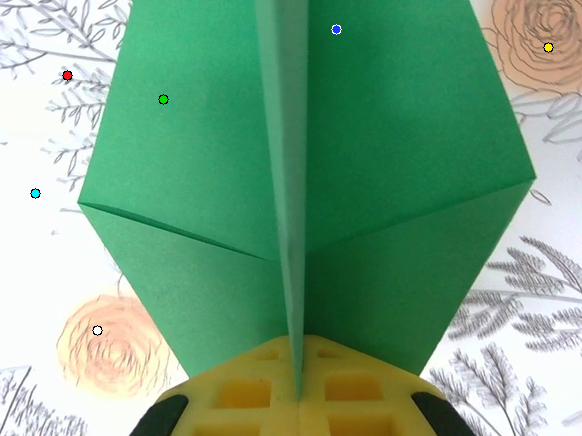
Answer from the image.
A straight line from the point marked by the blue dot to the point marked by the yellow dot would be 8 centimetres long.
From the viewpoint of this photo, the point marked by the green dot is 8 centimetres away.
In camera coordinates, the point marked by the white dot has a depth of 11 centimetres.
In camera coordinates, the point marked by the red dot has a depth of 11 centimetres.
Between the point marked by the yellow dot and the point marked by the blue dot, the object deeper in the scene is the point marked by the yellow dot.
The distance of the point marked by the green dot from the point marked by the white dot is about 8 centimetres.
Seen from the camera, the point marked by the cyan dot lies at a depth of 11 centimetres.
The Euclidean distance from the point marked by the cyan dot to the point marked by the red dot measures 4 centimetres.
